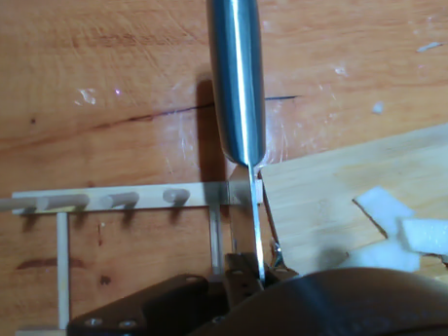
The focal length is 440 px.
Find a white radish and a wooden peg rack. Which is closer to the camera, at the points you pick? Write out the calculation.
White radish: at (408, 235), depth ~ 32.4 cm
Wooden peg rack: at (113, 198), depth ~ 36.7 cm
Comparison: 32.4 < 36.7
Closer to the camera: white radish
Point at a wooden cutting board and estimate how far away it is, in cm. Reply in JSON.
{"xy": [338, 181], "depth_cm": 34.9}
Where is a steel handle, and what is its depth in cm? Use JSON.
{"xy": [237, 74], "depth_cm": 17.8}
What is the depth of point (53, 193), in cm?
39.0
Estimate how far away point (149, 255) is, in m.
0.381
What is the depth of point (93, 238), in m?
0.388
